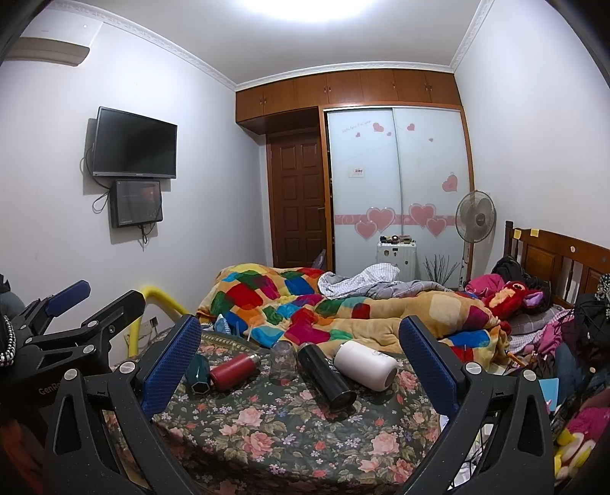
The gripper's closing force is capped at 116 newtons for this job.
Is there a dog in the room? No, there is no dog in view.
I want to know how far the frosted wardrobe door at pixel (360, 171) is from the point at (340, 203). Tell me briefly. The distance is about 0.39 meters.
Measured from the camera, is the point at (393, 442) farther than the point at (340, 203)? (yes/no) no
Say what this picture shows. It shows a cluttered bedroom with robot grippers in front of a floral-covered surface that has several bottles lying on it.
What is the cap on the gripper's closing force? 116 newtons
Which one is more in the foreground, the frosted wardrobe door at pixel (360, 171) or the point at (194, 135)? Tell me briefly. I'd say the point at (194, 135).
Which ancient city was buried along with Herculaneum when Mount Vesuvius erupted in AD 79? Pompeii was buried in that eruption.
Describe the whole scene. Black robot grippers with blue pads reach over a dark floral cloth where several bottle-like containers lie on their sides. Behind it are a colourful quilt and piles of clothes and soft items, with a fan and a heart-decorated wardrobe further back. Two dark screens and an air conditioner are mounted on the left wall.
